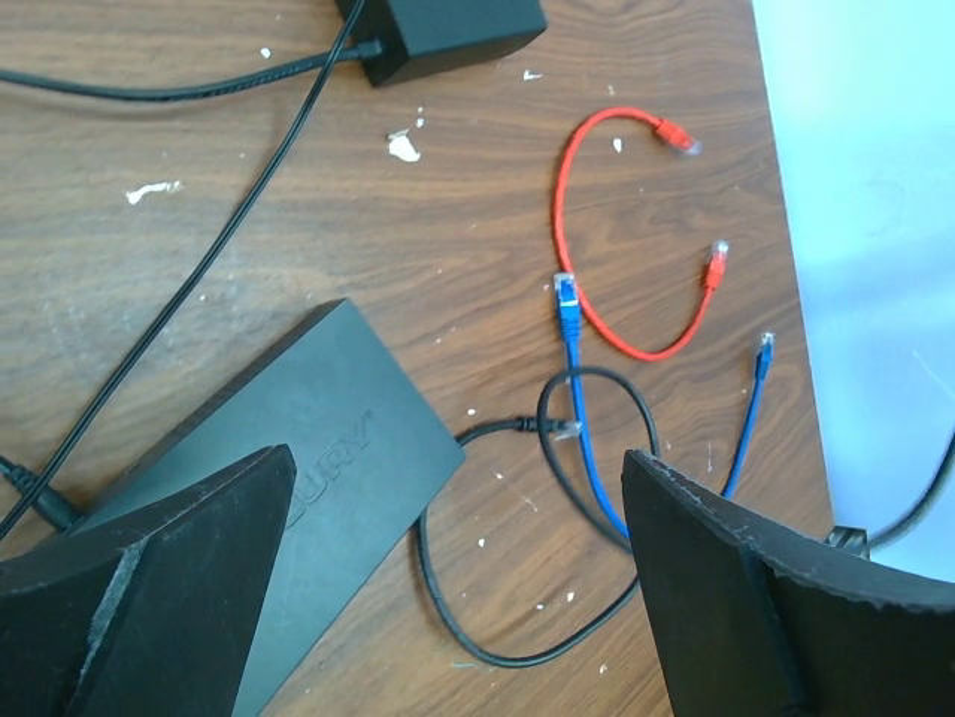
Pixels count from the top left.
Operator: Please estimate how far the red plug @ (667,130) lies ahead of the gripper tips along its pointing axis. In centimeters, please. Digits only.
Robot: 34.5
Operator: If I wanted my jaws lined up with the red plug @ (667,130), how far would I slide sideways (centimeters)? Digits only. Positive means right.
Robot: +14.8
